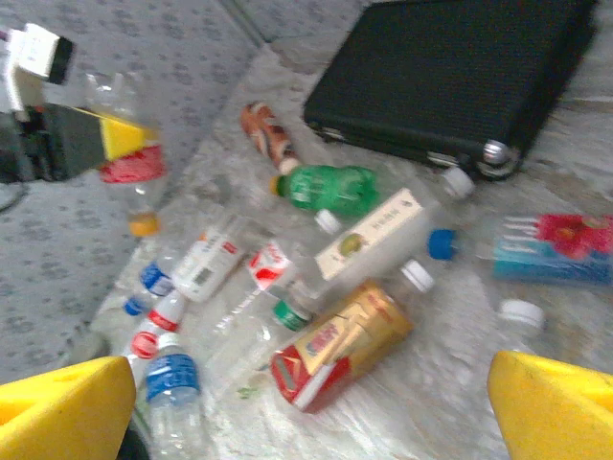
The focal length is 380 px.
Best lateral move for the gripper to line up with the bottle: left.
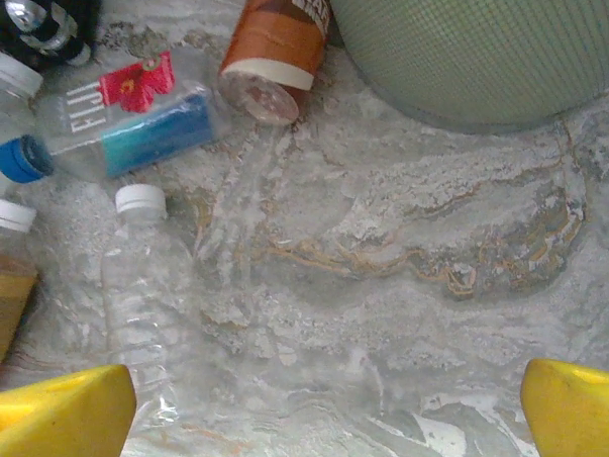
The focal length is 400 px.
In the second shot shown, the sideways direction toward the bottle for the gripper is left.
